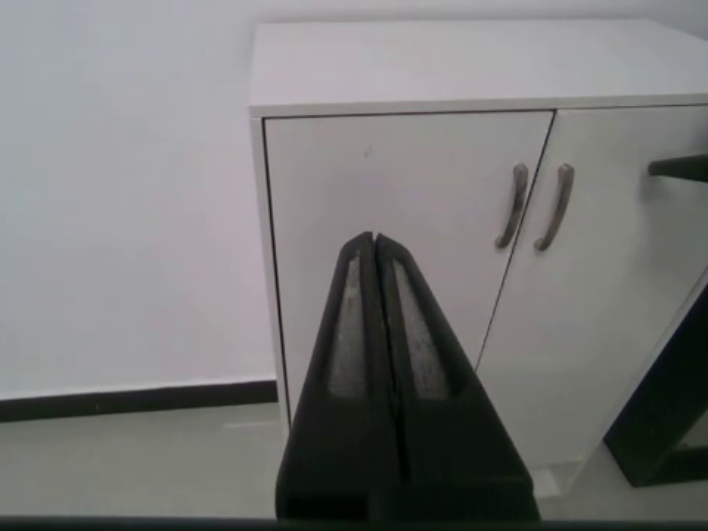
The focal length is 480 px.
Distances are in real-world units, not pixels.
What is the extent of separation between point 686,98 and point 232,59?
46.8cm

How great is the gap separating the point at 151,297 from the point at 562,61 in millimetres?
670

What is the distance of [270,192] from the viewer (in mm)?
394

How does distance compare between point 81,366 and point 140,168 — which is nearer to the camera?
point 140,168

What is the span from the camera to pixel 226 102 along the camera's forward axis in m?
0.61

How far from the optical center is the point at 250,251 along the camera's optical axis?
0.75 m

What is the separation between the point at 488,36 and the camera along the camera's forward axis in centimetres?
53.1

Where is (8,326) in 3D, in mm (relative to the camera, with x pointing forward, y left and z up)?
(781, 581, -103)

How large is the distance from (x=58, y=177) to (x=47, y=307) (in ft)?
0.83

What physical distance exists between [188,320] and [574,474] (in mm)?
711

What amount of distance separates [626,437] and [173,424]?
2.812ft

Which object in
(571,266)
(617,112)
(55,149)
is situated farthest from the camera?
(55,149)

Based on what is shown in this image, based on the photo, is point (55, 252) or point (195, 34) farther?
point (55, 252)

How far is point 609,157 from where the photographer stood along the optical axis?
0.43 meters

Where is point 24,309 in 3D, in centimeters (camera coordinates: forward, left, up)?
(76.4, 54.0, -7.1)

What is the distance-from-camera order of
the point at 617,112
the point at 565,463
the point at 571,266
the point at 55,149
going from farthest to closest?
1. the point at 565,463
2. the point at 55,149
3. the point at 571,266
4. the point at 617,112

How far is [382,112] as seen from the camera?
1.218ft

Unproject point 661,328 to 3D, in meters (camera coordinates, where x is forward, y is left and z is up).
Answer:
(0.594, -0.372, -0.076)

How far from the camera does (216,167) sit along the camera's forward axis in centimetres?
66.0

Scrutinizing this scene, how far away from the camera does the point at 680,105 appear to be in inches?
16.10

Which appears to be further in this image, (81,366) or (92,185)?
(81,366)

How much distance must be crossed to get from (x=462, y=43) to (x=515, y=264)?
235 millimetres

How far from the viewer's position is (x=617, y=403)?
68.5 centimetres
